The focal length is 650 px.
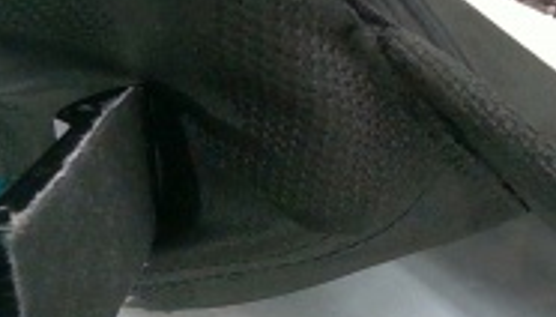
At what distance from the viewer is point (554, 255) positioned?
19.7cm

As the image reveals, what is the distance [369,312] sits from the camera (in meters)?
0.19

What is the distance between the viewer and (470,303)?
0.19 meters

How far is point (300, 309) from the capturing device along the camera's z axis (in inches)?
7.55

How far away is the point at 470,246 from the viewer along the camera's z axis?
20.2cm
